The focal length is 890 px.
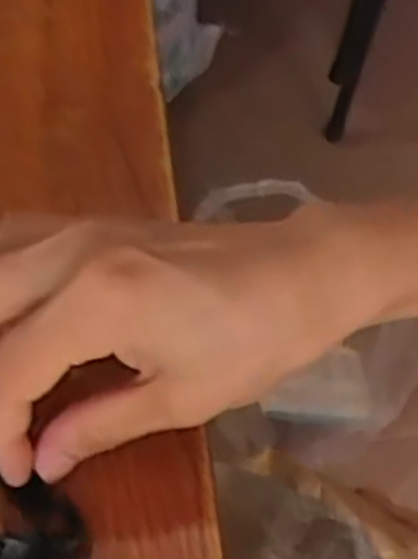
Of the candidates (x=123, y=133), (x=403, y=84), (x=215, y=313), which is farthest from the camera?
(x=403, y=84)

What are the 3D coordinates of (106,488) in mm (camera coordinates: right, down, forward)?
(-32, 66, 280)

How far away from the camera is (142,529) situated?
0.27 m

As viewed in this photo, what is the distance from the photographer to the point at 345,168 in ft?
4.20

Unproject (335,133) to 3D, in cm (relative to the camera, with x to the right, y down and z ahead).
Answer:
(17.8, -20.1, 127.3)

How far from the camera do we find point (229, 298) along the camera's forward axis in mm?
252

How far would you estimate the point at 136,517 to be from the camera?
0.903 feet

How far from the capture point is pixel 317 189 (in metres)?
1.30

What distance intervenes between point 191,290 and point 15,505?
92 millimetres

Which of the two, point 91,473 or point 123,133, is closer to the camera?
point 91,473

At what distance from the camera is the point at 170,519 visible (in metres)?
0.28

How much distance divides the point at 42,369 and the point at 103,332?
0.02 meters

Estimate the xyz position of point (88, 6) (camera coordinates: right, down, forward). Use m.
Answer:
(-0.054, -0.125, 0.442)

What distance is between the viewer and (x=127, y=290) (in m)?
0.25

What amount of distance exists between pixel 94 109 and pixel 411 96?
972 mm

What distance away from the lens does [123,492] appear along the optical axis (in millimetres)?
279

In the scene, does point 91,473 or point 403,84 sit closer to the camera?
point 91,473

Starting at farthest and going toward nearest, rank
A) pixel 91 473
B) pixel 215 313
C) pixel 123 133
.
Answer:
pixel 123 133 > pixel 91 473 > pixel 215 313

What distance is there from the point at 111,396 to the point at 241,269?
5.5 centimetres

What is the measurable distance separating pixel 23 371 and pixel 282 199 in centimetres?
60.4

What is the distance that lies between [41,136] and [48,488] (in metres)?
0.16

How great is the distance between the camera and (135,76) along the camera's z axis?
405 mm
